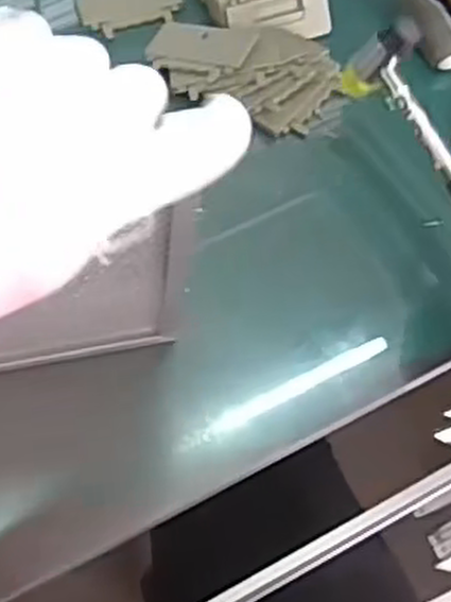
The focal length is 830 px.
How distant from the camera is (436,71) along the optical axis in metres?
0.684

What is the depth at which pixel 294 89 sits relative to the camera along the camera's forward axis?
64.2 cm

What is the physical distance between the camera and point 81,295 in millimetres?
541

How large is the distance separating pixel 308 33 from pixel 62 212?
1.514 feet

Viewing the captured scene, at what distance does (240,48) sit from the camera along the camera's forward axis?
0.637m

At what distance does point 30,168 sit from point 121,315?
0.272m

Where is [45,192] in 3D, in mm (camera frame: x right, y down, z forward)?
(-62, -38, 283)

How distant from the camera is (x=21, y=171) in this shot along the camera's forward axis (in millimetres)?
280

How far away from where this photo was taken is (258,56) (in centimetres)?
64.0

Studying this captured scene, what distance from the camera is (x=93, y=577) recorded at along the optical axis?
114.2cm

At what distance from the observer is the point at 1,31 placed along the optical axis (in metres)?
0.276

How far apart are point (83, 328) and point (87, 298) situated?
0.79 inches

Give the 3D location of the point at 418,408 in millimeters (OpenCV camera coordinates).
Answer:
(169, 94, 762)

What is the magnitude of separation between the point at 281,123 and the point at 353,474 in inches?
13.31

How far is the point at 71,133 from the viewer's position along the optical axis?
28.5 centimetres

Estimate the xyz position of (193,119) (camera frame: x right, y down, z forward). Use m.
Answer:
(-0.012, -0.065, 0.296)
